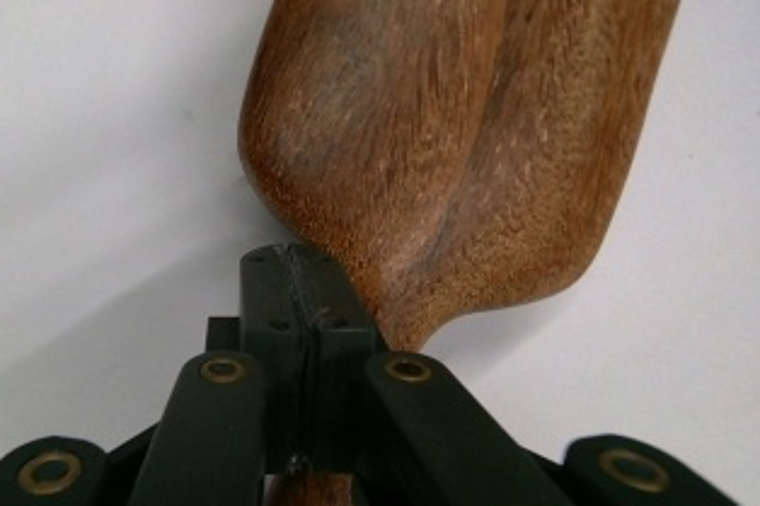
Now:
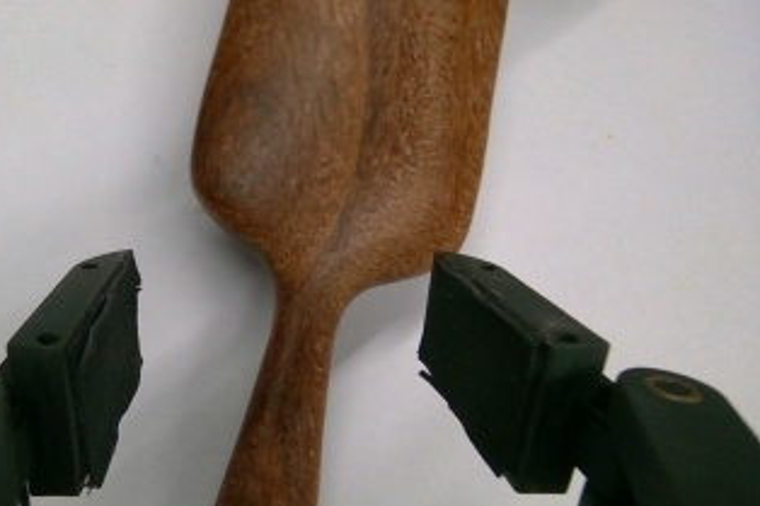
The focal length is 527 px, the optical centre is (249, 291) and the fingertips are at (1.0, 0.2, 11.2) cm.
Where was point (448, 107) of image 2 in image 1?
[605, 78]
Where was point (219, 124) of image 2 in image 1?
[285, 70]
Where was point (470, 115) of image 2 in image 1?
[631, 91]
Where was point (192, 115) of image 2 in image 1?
[245, 54]
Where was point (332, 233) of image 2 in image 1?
[427, 242]
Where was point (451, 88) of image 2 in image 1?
[613, 50]
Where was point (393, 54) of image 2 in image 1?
out of view
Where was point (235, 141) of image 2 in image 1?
[306, 97]
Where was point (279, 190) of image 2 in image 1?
[361, 174]
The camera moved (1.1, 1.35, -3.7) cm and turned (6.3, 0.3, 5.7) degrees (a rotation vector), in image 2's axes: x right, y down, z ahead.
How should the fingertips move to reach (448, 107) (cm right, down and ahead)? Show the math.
In image 1: (605, 78)
Lens distortion: small
Corrected for the turn = (605, 78) rotated by (-6.3, -0.3, -5.7) degrees = (568, 111)
Parallax in x = 568 − 448 = 120 px
Pixels from centre = 568 − 249 = 319 px
Depth = (focal length × move right − pixels from centre × move ahead) ÷ parallax = (527 × 1.1 − 319 × (-3.7)) ÷ 120 = (579.7 − (-1180.3)) ÷ 120 = 1760 ÷ 120 = 14.7 cm
Right of the camera = (x − centre x) × depth ÷ focal length = (448 − 249) × 14.7 ÷ 527 = 5.6 cm
Down from the camera = (y − centre y) × depth ÷ focal length = (107 − 291) × 14.7 ÷ 527 = -5.1 cm
From the fingertips = (right, down, depth) − fingertips = (5.6, -5.1, 14.7) − (1.0, 0.2, 11.2) = (4.6, -5.3, 3.5) cm
Would the fingertips close on that exact spot? no
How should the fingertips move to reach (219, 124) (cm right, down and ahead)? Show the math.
In image 1: (285, 70)
Lens distortion: small
Corrected for the turn = (285, 70) rotated by (-6.3, -0.3, -5.7) degrees = (262, 133)
Parallax in x = 262 − 219 = 43 px
Pixels from centre = 262 − 249 = 13 px
Depth = (focal length × move right − pixels from centre × move ahead) ÷ parallax = (527 × 1.1 − 13 × (-3.7)) ÷ 43 = (579.7 − (-48.1)) ÷ 43 = 627.8 ÷ 43 = 14.6 cm
Right of the camera = (x − centre x) × depth ÷ focal length = (219 − 249) × 14.6 ÷ 527 = -0.8 cm
Down from the camera = (y − centre y) × depth ÷ focal length = (124 − 291) × 14.6 ÷ 527 = -4.6 cm
From the fingertips = (right, down, depth) − fingertips = (-0.8, -4.6, 14.6) − (1.0, 0.2, 11.2) = (-1.8, -4.8, 3.4) cm
Would the fingertips close on that exact spot? no
